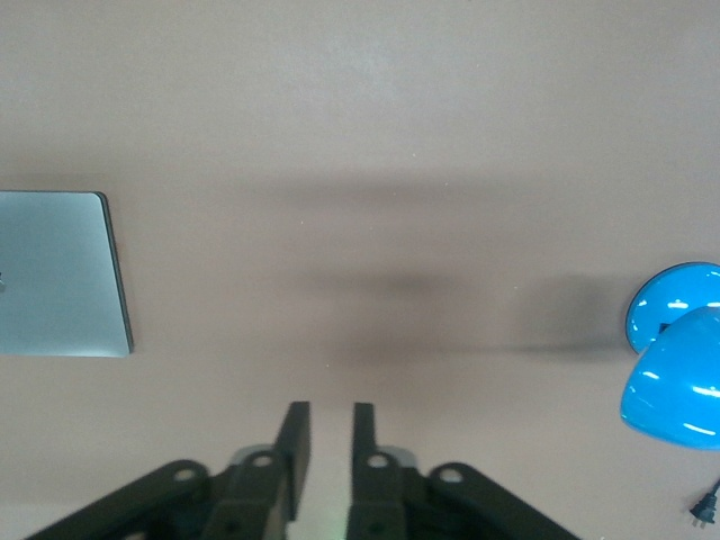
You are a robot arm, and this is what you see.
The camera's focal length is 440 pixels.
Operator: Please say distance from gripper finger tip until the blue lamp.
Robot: ~0.284 m
